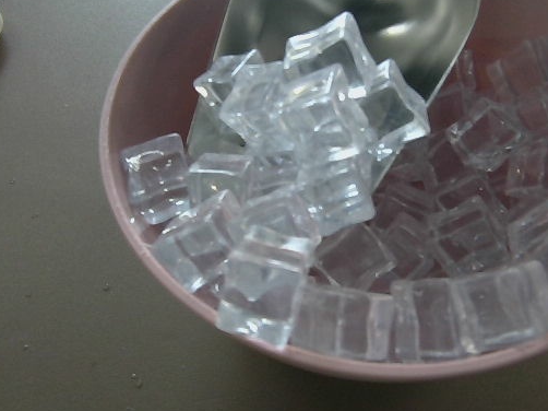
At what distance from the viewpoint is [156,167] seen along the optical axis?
0.661 feet

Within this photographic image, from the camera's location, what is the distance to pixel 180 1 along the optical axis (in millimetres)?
228

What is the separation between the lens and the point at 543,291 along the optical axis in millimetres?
144

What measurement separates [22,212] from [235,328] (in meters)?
0.197

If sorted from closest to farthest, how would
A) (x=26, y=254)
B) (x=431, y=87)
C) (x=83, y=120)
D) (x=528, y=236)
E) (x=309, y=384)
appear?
(x=528, y=236), (x=431, y=87), (x=309, y=384), (x=26, y=254), (x=83, y=120)

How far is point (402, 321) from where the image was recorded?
0.522ft

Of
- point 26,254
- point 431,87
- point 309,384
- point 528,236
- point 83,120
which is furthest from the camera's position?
point 83,120

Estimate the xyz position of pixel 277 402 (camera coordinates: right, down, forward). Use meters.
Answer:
(0.002, 0.086, 0.223)

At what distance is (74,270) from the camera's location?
0.870 feet

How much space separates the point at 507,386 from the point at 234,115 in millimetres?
167

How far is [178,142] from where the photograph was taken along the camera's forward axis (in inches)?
8.24

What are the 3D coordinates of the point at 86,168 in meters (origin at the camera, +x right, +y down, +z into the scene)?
(-0.108, -0.021, 0.299)

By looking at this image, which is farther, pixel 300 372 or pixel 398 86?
pixel 300 372

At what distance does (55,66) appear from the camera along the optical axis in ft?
1.137

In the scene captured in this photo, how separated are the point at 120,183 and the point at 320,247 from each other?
8.1 cm

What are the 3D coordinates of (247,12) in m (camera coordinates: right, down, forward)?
(-0.011, -0.083, 0.219)

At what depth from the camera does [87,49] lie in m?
0.353

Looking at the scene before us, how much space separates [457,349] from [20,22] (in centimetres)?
37.3

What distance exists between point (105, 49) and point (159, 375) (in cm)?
22.7

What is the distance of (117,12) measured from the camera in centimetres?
37.2

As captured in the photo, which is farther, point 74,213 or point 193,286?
point 74,213

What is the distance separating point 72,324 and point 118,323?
22 mm

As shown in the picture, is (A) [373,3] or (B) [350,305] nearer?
(B) [350,305]
